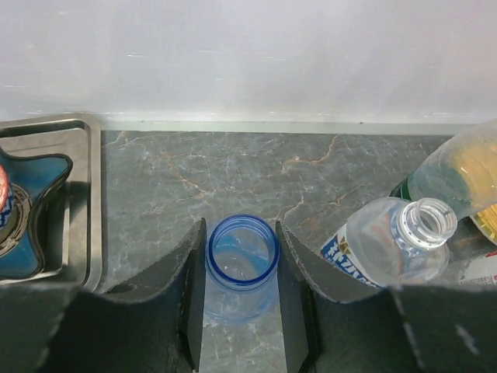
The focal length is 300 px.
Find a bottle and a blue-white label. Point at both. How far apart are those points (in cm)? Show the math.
Bottle: at (458, 175), depth ≈ 24.1 cm
Blue-white label: at (337, 252), depth ≈ 25.1 cm
Gap in the image plane ≈ 11.4 cm
Depth gap = 25.1 - 24.1 = 1.0 cm
Straight-line distance = √(gap in the image plane² + depth gap²) = √(11.4² + 1.0²) = 11.4 cm
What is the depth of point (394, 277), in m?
0.21
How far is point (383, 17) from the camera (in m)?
0.32
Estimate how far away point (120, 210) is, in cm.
37.4
